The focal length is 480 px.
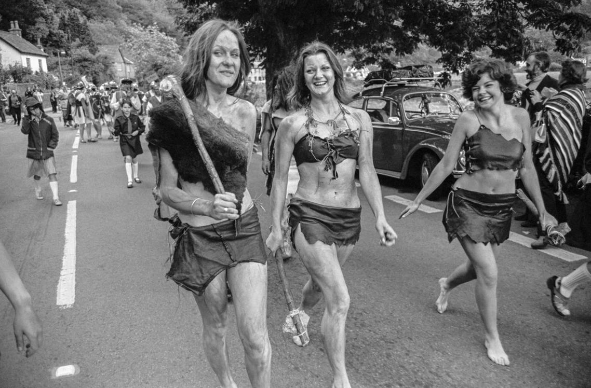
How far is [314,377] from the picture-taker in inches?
120

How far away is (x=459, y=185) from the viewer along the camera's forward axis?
3.43 m

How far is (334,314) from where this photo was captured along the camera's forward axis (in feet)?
8.94

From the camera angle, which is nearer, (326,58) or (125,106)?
(326,58)

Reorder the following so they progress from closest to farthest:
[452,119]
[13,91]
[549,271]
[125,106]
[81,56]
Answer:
[549,271]
[452,119]
[125,106]
[13,91]
[81,56]

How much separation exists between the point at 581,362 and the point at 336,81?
246 centimetres

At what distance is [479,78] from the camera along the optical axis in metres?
3.26

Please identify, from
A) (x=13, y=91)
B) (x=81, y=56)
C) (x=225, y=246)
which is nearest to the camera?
(x=225, y=246)

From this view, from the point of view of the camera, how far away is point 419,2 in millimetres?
11534

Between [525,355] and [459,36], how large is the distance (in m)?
10.1

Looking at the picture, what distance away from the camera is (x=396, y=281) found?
4639mm

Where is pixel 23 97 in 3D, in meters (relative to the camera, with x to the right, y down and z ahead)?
(-20.20, -7.14, 35.87)

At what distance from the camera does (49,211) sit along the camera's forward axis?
7.84 metres

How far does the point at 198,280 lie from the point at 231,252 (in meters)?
0.20

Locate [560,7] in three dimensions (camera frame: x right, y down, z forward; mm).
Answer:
(5677, -4005, 10265)

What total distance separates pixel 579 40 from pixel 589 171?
7.80 meters

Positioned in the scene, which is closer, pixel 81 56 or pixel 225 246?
pixel 225 246

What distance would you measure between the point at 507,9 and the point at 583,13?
185 centimetres

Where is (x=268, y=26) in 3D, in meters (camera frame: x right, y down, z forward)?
(-0.65, -4.03, 11.54)

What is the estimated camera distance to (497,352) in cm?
320

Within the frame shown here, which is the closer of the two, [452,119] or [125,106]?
[452,119]

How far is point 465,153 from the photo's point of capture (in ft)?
11.2

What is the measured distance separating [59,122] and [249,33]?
1907 cm
